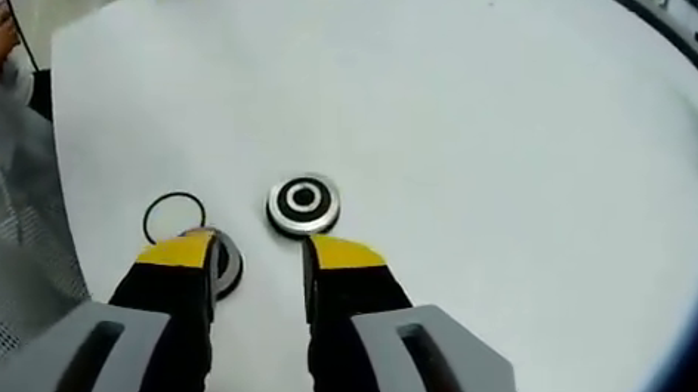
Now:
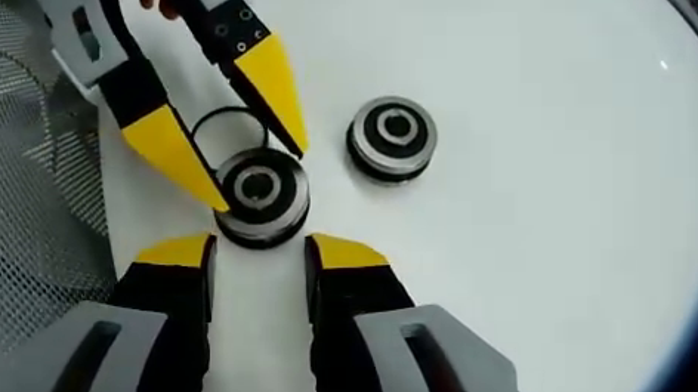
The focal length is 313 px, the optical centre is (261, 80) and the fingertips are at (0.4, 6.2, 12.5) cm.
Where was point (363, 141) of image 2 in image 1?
[277, 212]
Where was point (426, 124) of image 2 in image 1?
[330, 192]
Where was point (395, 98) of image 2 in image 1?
[302, 172]
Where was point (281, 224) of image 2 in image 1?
[222, 283]
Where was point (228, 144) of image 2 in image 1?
[174, 224]
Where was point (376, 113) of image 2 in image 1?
[287, 187]
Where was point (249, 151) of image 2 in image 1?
[190, 229]
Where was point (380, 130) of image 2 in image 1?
[289, 203]
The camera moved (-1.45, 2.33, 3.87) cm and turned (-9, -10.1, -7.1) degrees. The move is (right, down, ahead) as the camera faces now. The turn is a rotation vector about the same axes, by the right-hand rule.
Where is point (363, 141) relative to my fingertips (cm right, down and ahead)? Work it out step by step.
Match in image 1: (277, 212)
Lens distortion: too large to triangulate
Estimated depth ≈ 13.4 cm
Right of the camera ≈ 4.6 cm
Down from the camera ≈ 2.7 cm
Offset = (right, down, depth) − fingertips = (4.6, 2.7, 13.4) − (0.4, 6.2, 12.5) = (4.2, -3.5, 0.9) cm
Is that point where the fingertips would close? no
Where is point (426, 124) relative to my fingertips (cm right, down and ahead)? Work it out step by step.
Match in image 1: (330, 192)
Lens distortion: too large to triangulate
Estimated depth ≈ 13.2 cm
Right of the camera ≈ 7.8 cm
Down from the camera ≈ 2.1 cm
Offset = (right, down, depth) − fingertips = (7.8, 2.1, 13.2) − (0.4, 6.2, 12.5) = (7.4, -4.1, 0.7) cm
Is that point where the fingertips would close? no
